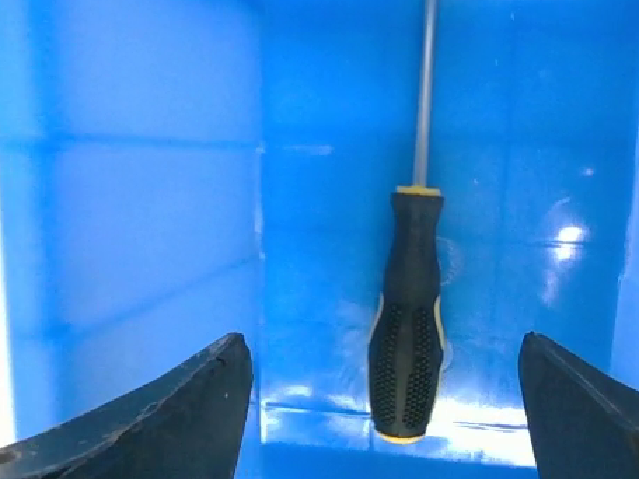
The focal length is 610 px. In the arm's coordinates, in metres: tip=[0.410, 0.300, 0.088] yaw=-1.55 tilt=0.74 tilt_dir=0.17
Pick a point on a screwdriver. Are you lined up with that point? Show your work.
Screwdriver: at (414, 296)
Where the gripper would land if it went straight down: (408, 303)
Offset right in the image ≈ 0.002 m
Offset up in the image ≈ 0.003 m
Image right, in the arm's axes = (cos(yaw), sin(yaw)) = (cos(-1.55), sin(-1.55)) = (0.021, -1.000)
Image up, in the arm's axes = (-sin(yaw), cos(yaw)) = (1.000, 0.021)
Move = offset right * image right + offset up * image up = 0.002 * (0.021, -1.000) + 0.003 * (1.000, 0.021) = (0.003, -0.002) m
Target = tip + move = (0.410, 0.300) + (0.003, -0.002) = (0.413, 0.298) m
Length of the move = sqrt(0.003^2 + (-0.002)^2) = 0.004 m
Lined up (within 0.02 m)? 0.004 < 0.02, so yes
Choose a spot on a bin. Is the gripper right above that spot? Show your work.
Bin: at (133, 210)
Where the gripper would land if it went straight down: (408, 303)
Offset right in the image ≈ -0.054 m
Offset up in the image ≈ 0.034 m
Image right, in the arm's axes = (cos(yaw), sin(yaw)) = (cos(-1.55), sin(-1.55)) = (0.021, -1.000)
Image up, in the arm's axes = (-sin(yaw), cos(yaw)) = (1.000, 0.021)
Move = offset right * image right + offset up * image up = -0.054 * (0.021, -1.000) + 0.034 * (1.000, 0.021) = (0.033, 0.055) m
Target = tip + move = (0.410, 0.300) + (0.033, 0.055) = (0.443, 0.355) m
Length of the move = sqrt(0.033^2 + 0.055^2) = 0.064 m
Lined up (within 0.02 m)? 0.064 >= 0.02, so no
